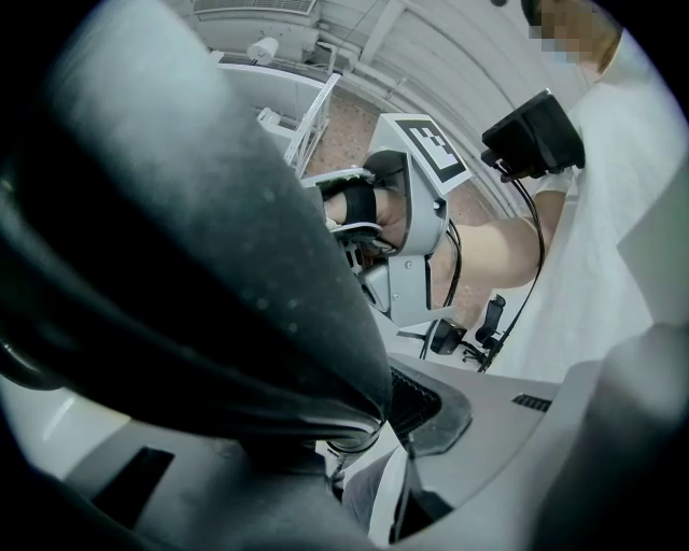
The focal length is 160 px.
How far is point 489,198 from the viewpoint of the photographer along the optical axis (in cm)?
213.2

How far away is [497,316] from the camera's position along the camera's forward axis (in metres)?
2.104

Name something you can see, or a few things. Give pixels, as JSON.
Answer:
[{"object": "hose", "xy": [195, 270]}]

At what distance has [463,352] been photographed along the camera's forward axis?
7.789 feet

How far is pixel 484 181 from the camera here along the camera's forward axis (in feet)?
6.285

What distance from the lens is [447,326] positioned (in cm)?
212.9

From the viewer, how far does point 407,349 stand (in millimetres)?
1878

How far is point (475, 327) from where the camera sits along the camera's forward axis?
2755 mm

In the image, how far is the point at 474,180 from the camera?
202.8cm
